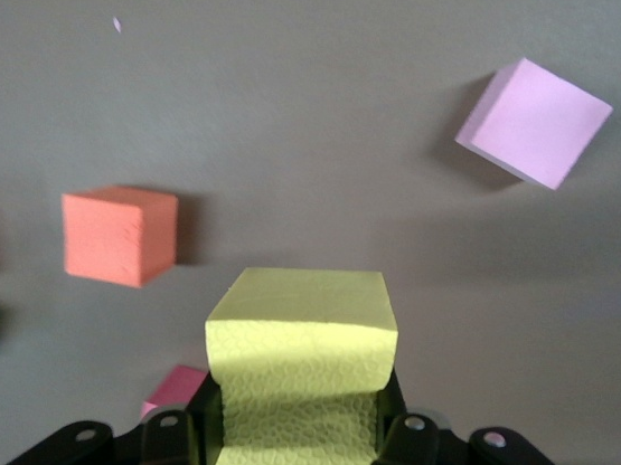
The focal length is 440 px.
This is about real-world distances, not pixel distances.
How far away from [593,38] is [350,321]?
0.302 meters

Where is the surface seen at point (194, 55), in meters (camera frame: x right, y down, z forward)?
(-0.090, -0.138, 0.340)

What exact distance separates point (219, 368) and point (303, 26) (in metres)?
0.274

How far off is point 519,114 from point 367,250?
15.4 centimetres

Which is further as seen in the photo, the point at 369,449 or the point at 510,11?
the point at 510,11

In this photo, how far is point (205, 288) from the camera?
0.387m

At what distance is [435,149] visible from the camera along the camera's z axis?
1.083ft

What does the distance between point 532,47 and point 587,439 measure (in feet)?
1.093

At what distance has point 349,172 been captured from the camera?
1.128 feet

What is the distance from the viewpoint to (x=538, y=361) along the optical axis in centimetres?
35.7

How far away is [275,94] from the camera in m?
0.338

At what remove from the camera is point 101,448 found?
0.106 metres

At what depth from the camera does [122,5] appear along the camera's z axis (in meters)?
0.339

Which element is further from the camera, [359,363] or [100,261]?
[100,261]

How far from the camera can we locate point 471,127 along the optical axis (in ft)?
0.966

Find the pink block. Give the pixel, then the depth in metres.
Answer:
[534,124], 0.262 metres

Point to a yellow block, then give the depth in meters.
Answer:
[302, 329], 0.126 meters

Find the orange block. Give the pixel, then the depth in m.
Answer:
[119,236], 0.321 m

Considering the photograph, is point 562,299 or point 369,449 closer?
point 369,449

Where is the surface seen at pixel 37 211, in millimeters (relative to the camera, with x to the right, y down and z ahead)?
(-242, -18, 393)
